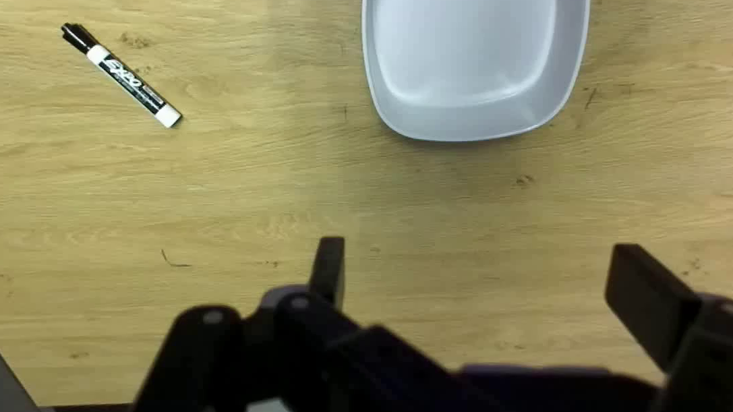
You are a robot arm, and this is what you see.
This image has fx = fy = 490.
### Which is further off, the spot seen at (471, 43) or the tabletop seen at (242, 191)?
The tabletop lies farther out.

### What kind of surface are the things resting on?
A light wood-grain surface

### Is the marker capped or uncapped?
Capped

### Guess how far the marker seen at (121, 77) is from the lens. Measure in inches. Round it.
Approximately 19 inches.

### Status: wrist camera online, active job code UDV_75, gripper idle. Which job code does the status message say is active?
UDV_75

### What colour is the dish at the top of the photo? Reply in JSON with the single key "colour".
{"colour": "grey"}

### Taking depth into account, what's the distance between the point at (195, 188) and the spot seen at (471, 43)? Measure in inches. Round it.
Estimated: 13 inches.

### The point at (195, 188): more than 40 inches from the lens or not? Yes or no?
no

